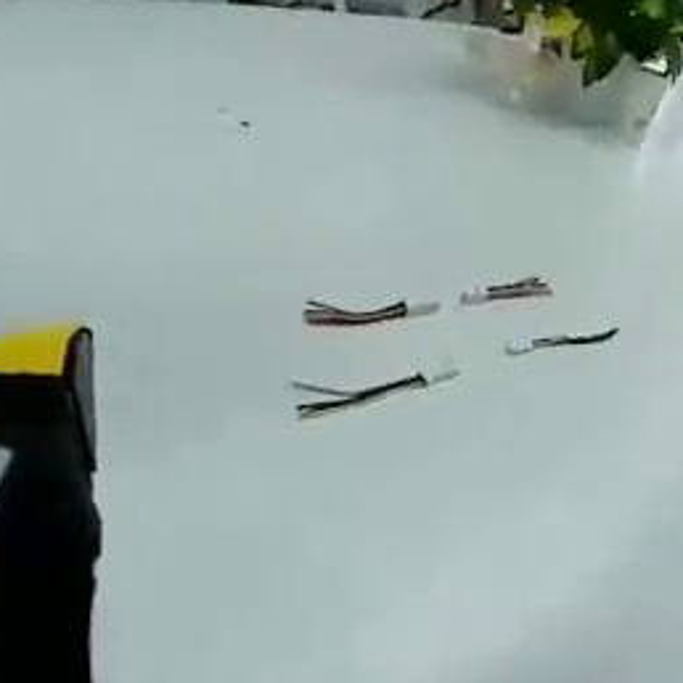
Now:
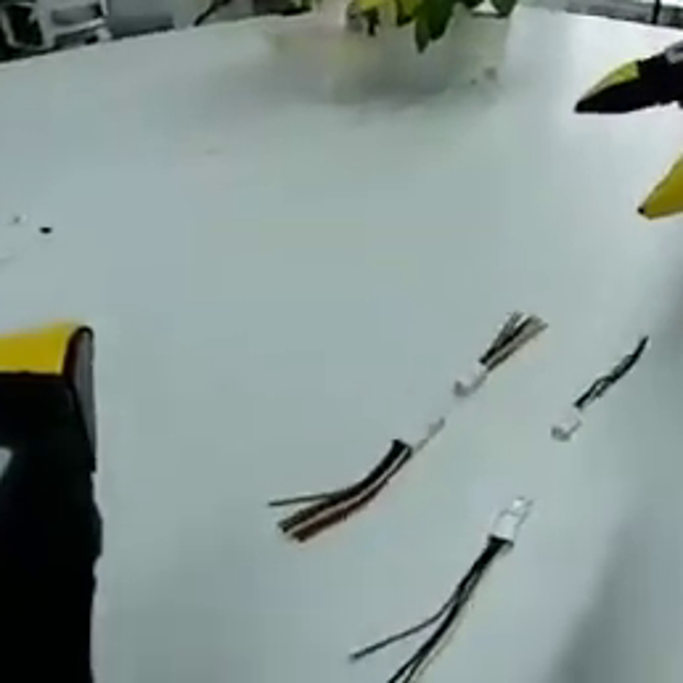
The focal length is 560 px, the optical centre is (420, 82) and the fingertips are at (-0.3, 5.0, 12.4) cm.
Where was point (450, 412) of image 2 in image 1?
[447, 306]
